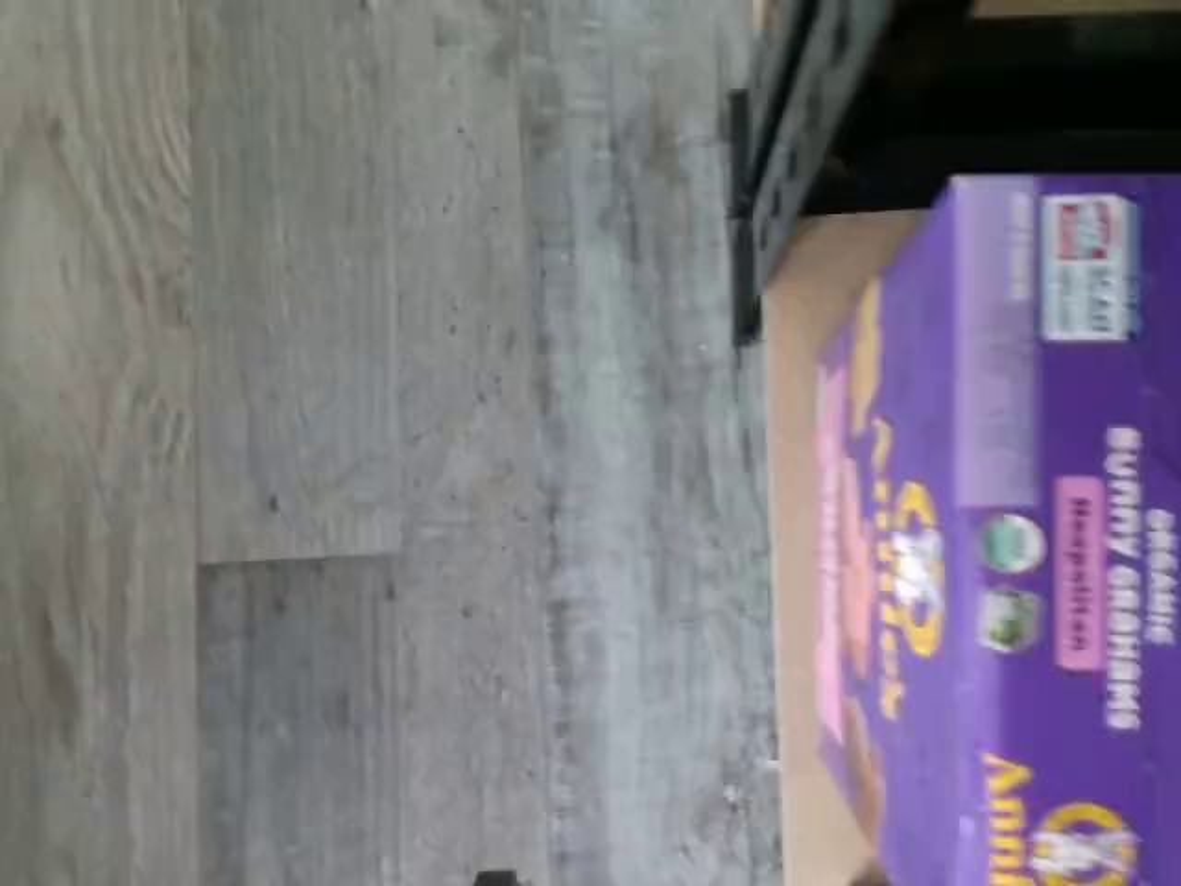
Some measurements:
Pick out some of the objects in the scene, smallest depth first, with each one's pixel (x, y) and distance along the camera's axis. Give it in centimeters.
purple cracker box: [999, 440], 18.6 cm
black metal shelf: [847, 106], 23.1 cm

